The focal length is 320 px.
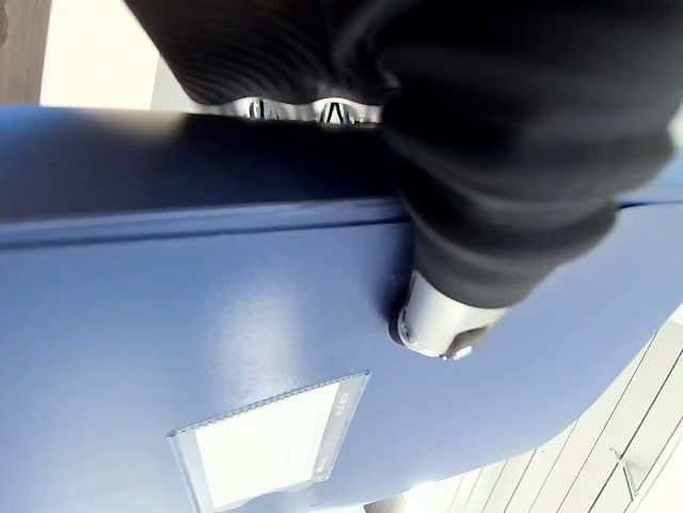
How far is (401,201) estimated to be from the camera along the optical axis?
0.241 feet

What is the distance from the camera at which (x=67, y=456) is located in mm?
94

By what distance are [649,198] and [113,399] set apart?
6.58 inches

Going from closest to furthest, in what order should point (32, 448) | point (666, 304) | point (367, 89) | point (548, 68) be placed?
point (548, 68) → point (367, 89) → point (32, 448) → point (666, 304)

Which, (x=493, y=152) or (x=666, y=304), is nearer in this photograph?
(x=493, y=152)

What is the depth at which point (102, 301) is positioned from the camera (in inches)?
2.67

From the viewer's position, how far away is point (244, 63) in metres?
0.070

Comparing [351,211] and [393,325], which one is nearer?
[351,211]

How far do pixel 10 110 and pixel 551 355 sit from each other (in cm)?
20.3

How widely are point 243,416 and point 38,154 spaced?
8.8 cm

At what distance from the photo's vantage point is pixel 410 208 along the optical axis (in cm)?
7.0

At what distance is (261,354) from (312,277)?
0.030 m

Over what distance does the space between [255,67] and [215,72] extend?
11 mm

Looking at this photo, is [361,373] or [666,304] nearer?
[361,373]

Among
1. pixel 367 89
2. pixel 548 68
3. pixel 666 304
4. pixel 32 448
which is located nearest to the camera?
pixel 548 68

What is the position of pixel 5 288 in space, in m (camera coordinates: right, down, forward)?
(-0.065, 0.004, 0.060)

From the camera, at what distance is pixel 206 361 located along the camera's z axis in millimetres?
87

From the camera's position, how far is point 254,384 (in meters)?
0.098

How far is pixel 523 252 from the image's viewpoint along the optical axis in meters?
0.063

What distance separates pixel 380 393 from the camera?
12.6cm

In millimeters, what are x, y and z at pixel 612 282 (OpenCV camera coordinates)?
(100, 7, 123)

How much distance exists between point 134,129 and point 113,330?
0.152 ft

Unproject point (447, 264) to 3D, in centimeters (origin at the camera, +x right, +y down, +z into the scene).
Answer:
(2.2, 0.0, 7.2)
